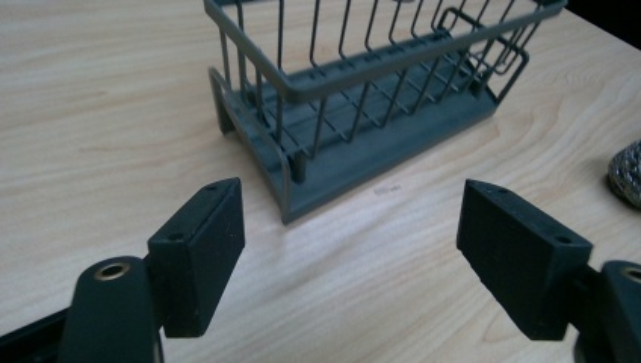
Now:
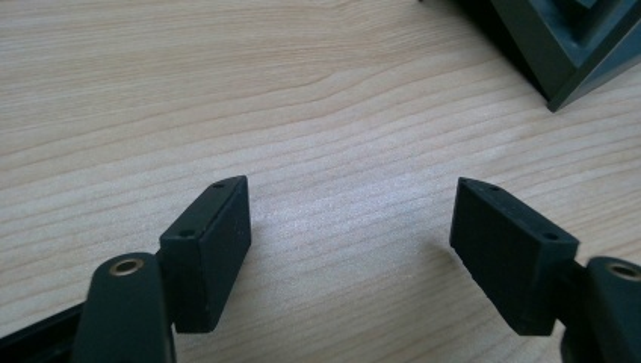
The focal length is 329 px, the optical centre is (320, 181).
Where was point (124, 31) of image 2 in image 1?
out of view
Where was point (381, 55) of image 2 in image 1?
hidden
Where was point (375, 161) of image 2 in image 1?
hidden
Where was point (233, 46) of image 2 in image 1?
[85, 228]
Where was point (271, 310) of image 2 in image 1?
out of view
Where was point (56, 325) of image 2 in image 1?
on the gripper
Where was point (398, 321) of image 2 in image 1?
out of view
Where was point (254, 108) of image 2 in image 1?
hidden
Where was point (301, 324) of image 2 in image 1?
out of view
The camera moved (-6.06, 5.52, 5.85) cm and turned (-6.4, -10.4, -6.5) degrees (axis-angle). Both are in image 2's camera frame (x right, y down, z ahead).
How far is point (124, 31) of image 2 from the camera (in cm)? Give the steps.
Same point in image 1: out of view, so can't triangulate
Depth ≈ 15.5 cm
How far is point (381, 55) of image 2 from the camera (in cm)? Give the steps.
Same point in image 1: hidden, so can't triangulate
Depth ≈ 15.7 cm
